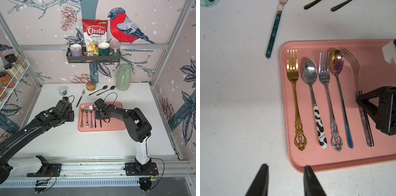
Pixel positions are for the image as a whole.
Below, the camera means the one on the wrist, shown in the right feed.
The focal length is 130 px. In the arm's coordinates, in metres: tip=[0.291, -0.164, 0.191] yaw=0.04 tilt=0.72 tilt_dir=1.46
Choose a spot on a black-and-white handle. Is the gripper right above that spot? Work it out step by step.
Black-and-white handle: at (320, 127)
Going straight down, the gripper lands at: (276, 144)
Error right in the picture: about 0.089 m
Error up in the picture: about 0.031 m
Picture right, in the arm's axes = (cos(yaw), sin(yaw)) = (cos(0.04), sin(0.04)) = (0.999, 0.040)
Picture up, in the arm's axes = (-sin(yaw), cos(yaw)) = (-0.040, 0.999)
Move = error right * picture right + error up * picture up = 0.089 * (0.999, 0.040) + 0.031 * (-0.040, 0.999) = (0.088, 0.035) m
Goal = tip + move = (0.291, -0.164) + (0.088, 0.035) = (0.379, -0.129) m
Distance to move = sqrt(0.088^2 + 0.035^2) = 0.095 m
Lined up (within 0.02 m)? 0.095 >= 0.02, so no
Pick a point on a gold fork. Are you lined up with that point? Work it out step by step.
Gold fork: at (292, 77)
Going straight down, the gripper lands at: (276, 144)
Error right in the picture: about 0.033 m
Error up in the picture: about 0.135 m
Picture right, in the arm's axes = (cos(yaw), sin(yaw)) = (cos(0.04), sin(0.04)) = (0.999, 0.040)
Picture up, in the arm's axes = (-sin(yaw), cos(yaw)) = (-0.040, 0.999)
Move = error right * picture right + error up * picture up = 0.033 * (0.999, 0.040) + 0.135 * (-0.040, 0.999) = (0.028, 0.136) m
Goal = tip + move = (0.291, -0.164) + (0.028, 0.136) = (0.319, -0.028) m
Distance to move = sqrt(0.028^2 + 0.136^2) = 0.139 m
Lined up (within 0.02 m)? 0.139 >= 0.02, so no
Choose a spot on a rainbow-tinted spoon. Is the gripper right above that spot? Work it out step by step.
Rainbow-tinted spoon: at (336, 62)
Going straight down, the gripper lands at: (276, 144)
Error right in the picture: about 0.135 m
Error up in the picture: about 0.170 m
Picture right, in the arm's axes = (cos(yaw), sin(yaw)) = (cos(0.04), sin(0.04)) = (0.999, 0.040)
Picture up, in the arm's axes = (-sin(yaw), cos(yaw)) = (-0.040, 0.999)
Move = error right * picture right + error up * picture up = 0.135 * (0.999, 0.040) + 0.170 * (-0.040, 0.999) = (0.128, 0.175) m
Goal = tip + move = (0.291, -0.164) + (0.128, 0.175) = (0.419, 0.011) m
Distance to move = sqrt(0.128^2 + 0.175^2) = 0.217 m
Lined up (within 0.02 m)? 0.217 >= 0.02, so no
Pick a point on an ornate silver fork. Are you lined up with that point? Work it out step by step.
Ornate silver fork: at (325, 77)
Going straight down, the gripper lands at: (276, 144)
Error right in the picture: about 0.111 m
Error up in the picture: about 0.138 m
Picture right, in the arm's axes = (cos(yaw), sin(yaw)) = (cos(0.04), sin(0.04)) = (0.999, 0.040)
Picture up, in the arm's axes = (-sin(yaw), cos(yaw)) = (-0.040, 0.999)
Move = error right * picture right + error up * picture up = 0.111 * (0.999, 0.040) + 0.138 * (-0.040, 0.999) = (0.105, 0.142) m
Goal = tip + move = (0.291, -0.164) + (0.105, 0.142) = (0.396, -0.022) m
Distance to move = sqrt(0.105^2 + 0.142^2) = 0.177 m
Lined up (within 0.02 m)? 0.177 >= 0.02, so no
